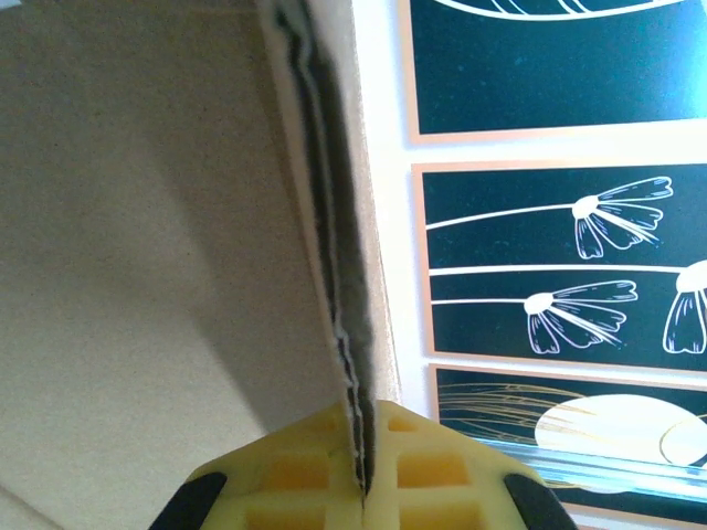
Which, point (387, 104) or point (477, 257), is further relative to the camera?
point (477, 257)

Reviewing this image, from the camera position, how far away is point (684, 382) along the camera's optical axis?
1.924 ft

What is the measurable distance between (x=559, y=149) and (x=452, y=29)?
152 mm

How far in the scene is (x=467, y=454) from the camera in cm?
7.0

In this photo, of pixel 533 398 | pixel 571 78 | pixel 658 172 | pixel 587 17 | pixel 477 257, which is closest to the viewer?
pixel 587 17

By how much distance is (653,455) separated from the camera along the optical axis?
0.717m

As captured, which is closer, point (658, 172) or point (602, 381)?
point (658, 172)

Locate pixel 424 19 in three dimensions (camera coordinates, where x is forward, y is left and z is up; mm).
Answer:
(363, -61, 208)

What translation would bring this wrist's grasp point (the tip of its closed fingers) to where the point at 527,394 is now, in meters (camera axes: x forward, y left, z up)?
(0.589, -0.275, -0.166)

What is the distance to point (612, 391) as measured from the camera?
2.075ft

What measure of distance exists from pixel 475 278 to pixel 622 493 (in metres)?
0.516

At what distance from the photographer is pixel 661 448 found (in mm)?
700

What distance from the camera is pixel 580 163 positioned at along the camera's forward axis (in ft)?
1.371

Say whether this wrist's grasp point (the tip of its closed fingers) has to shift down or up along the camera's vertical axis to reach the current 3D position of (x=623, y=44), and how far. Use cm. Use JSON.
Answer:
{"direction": "up", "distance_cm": 21.2}

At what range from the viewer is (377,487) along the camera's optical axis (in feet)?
0.205

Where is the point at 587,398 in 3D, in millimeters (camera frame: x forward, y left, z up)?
(655, -357, -197)

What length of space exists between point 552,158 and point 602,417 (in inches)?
18.66

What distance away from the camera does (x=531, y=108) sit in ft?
1.293

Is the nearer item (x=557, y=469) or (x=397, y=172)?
(x=397, y=172)

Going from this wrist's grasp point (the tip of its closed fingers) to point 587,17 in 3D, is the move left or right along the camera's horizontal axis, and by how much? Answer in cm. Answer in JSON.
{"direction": "right", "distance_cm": 18.3}

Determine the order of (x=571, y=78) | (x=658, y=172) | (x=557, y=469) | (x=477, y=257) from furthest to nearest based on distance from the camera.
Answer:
1. (x=557, y=469)
2. (x=477, y=257)
3. (x=658, y=172)
4. (x=571, y=78)

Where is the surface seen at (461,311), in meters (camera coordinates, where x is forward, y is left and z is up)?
(0.590, -0.148, -0.060)

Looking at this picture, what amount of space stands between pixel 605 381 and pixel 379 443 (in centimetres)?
66.9

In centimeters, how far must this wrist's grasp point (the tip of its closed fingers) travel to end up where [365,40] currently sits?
37.1

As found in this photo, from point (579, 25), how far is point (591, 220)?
19.4 centimetres

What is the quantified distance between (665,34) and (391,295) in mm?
388

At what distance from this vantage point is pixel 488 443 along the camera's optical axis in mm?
802
